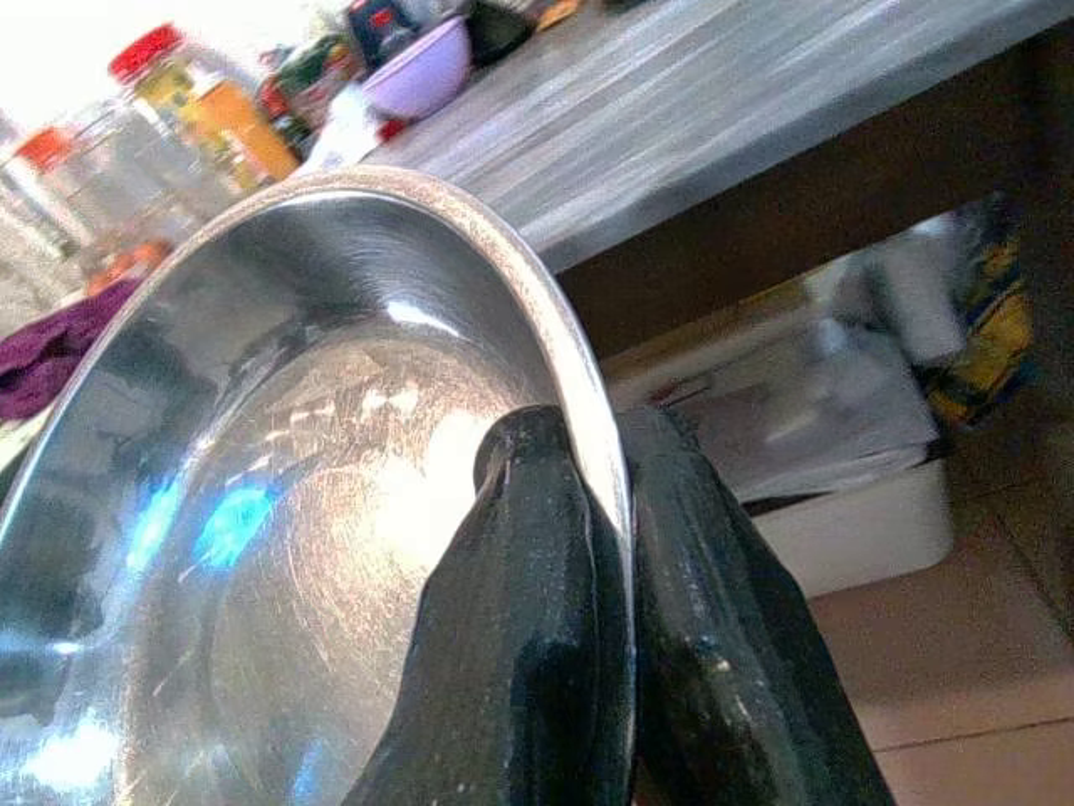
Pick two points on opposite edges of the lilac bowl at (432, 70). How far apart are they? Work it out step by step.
Physical size ≈ 12.3 cm
Opposite edges: (379, 111), (468, 43)
Apparent size = sqrt((468 - 379)^2 + (111 - 43)^2) = 112 px
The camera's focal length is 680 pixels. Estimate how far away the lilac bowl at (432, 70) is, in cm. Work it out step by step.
Depth = focal length * physical size / apparent size = 680 * 12.3 / 112 = 74.7 cm
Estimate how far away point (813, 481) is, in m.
0.70
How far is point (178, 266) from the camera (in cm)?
15.1
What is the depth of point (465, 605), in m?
0.06
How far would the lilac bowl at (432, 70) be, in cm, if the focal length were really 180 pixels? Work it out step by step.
Depth = focal length * physical size / apparent size = 180 * 12.3 / 112 = 19.8 cm
